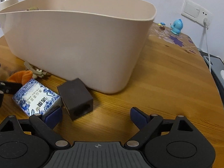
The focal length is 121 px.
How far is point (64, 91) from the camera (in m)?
0.146
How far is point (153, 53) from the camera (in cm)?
28.0
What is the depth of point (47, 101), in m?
0.143
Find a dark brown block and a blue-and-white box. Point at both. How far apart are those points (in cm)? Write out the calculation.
Dark brown block: pixel (76, 97), depth ≈ 14.0 cm
Blue-and-white box: pixel (35, 99), depth ≈ 14.4 cm
Difference across the image ≈ 5.7 cm
Depth difference = 14.4 - 14.0 = 0.4 cm
Distance = √(difference across the image² + depth difference²) = √(5.7² + 0.4²) = 5.7 cm
